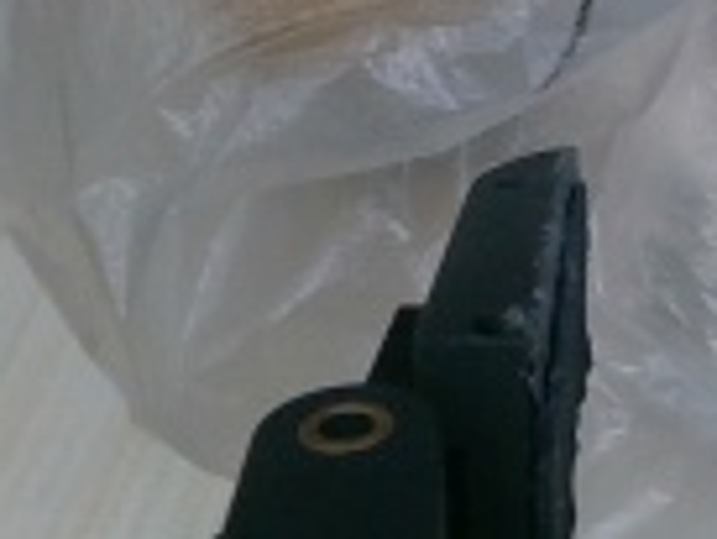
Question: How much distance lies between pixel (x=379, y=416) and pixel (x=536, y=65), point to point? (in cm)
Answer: Roughly 7.5 cm.

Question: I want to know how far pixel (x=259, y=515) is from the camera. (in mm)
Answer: 68 mm, roughly.

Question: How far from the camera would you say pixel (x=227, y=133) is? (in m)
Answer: Around 0.142 m.

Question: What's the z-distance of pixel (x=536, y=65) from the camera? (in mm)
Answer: 138 mm, roughly.

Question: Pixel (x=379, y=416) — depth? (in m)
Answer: Maybe 0.075 m.

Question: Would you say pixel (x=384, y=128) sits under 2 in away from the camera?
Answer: No.

